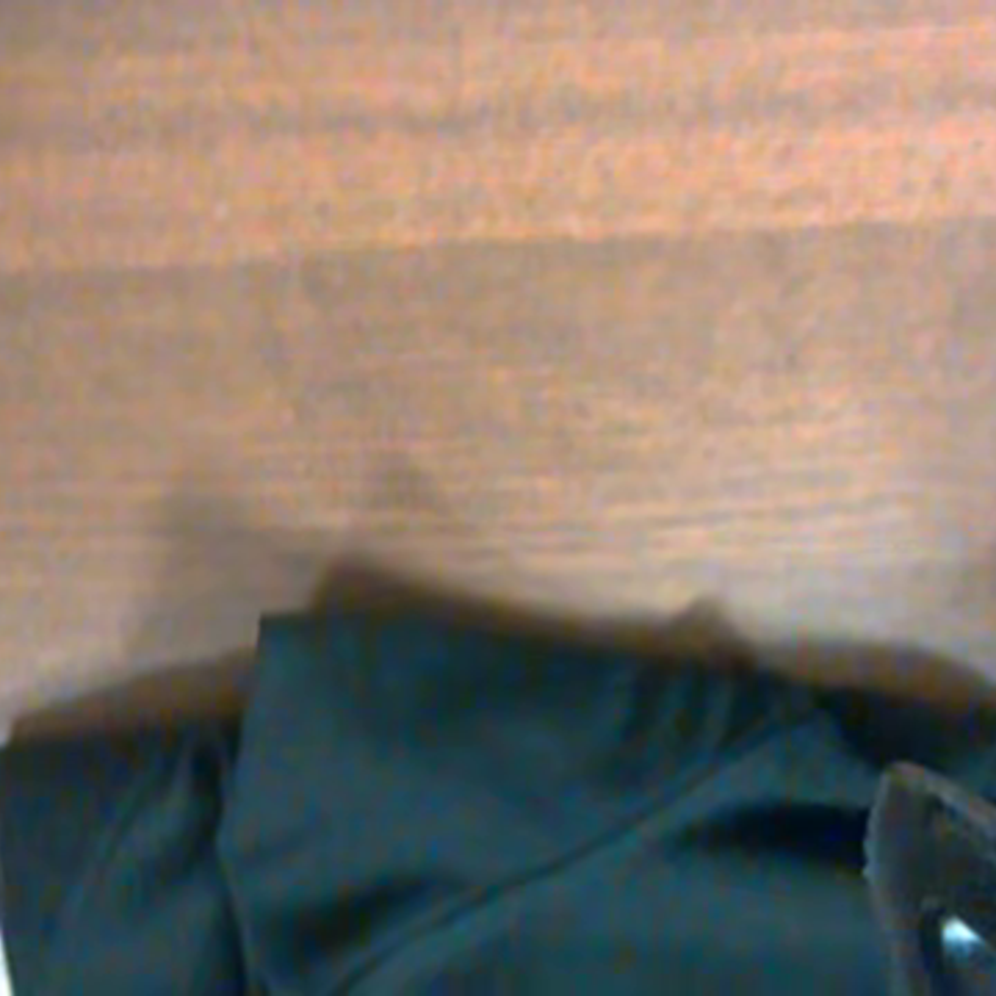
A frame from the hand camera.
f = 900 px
**Question:** Lateral offset, tool tip to the garment at 507,814? Use cm. Leave out the unit. Count right as positive.
**Answer:** 2.0

**Question:** please estimate depth for the garment at 507,814
Use cm. Leave out the unit.
**Answer:** 25.5

